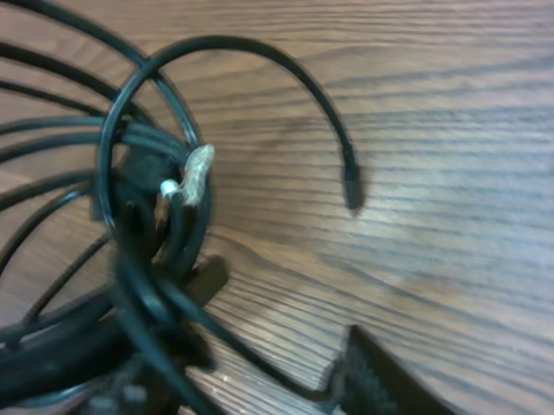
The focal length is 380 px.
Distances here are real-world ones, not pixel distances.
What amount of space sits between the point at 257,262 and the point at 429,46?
0.493 ft

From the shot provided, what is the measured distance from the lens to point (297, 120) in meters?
0.222

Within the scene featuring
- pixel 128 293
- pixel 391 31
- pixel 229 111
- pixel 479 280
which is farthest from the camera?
pixel 229 111

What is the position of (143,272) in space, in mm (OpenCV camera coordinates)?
(-31, 15, 86)

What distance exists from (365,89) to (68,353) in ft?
0.606

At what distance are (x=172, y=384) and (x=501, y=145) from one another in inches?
6.99

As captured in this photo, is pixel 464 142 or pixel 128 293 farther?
pixel 464 142

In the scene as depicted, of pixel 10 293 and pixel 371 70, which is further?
pixel 10 293

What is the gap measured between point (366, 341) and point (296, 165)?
147 mm

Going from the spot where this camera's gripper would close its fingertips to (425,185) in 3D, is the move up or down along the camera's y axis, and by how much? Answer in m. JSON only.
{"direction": "up", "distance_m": 0.046}

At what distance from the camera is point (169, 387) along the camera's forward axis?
0.068 m

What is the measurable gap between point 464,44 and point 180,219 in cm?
17.1

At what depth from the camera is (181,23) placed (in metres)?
0.268

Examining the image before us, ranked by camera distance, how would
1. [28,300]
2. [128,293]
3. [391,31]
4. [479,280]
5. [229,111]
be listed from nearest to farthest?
1. [128,293]
2. [479,280]
3. [391,31]
4. [229,111]
5. [28,300]

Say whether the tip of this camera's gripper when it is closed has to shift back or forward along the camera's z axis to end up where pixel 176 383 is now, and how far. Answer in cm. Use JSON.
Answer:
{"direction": "back", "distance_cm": 2.3}

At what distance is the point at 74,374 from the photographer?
89mm

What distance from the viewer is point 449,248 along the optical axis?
0.181 metres

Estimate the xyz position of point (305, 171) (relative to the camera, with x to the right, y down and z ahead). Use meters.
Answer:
(0.016, -0.021, 0.215)

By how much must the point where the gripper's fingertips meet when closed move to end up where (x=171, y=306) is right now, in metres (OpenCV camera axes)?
(-0.022, -0.012, -0.009)

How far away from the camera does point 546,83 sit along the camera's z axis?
0.570 feet

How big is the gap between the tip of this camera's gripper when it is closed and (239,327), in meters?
0.131

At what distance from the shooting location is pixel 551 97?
172 millimetres

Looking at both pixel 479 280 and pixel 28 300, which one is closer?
pixel 479 280

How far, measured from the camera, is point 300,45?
0.227 m

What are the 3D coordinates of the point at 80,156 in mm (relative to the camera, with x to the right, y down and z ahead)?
(-156, -41, 293)

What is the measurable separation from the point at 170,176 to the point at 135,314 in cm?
4.5

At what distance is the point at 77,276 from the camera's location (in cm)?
27.8
